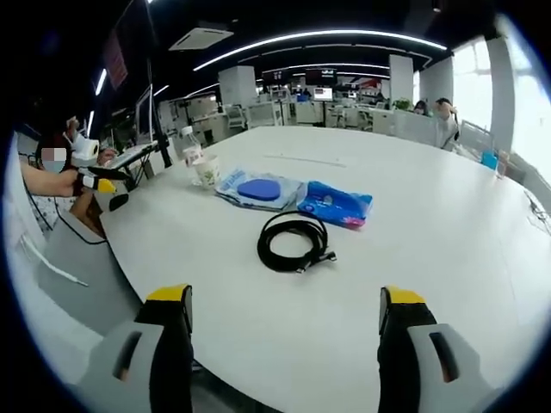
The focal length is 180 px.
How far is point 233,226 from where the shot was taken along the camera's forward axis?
329 mm

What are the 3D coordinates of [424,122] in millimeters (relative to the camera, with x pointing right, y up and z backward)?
(1224, 755, -1086)

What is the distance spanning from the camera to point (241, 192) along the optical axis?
1.357 ft

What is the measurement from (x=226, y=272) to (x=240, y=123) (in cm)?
401.3

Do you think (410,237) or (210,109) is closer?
(410,237)

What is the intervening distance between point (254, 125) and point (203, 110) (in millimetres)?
2940

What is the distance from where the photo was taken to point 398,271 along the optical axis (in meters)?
0.21

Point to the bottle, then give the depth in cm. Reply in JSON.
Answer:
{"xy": [189, 144], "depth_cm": 43.2}

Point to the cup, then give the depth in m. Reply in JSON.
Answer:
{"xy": [207, 169], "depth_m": 0.435}

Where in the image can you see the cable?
(293, 241)

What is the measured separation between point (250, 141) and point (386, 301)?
3.010ft

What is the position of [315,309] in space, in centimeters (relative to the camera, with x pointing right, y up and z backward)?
(3.8, -11.9, -18.9)

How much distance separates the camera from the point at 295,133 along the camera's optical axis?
0.93 m

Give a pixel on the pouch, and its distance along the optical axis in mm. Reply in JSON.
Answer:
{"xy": [258, 190], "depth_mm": 411}

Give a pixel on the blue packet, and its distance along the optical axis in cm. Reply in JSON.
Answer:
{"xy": [337, 204], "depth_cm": 34.3}

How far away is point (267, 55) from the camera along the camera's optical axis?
4023mm

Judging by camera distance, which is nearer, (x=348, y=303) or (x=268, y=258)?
(x=348, y=303)

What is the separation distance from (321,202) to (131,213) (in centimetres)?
54.4

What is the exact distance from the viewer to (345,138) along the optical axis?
802mm

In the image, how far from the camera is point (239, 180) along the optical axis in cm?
46.3

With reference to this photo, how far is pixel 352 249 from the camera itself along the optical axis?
259mm

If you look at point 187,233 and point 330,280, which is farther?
point 187,233
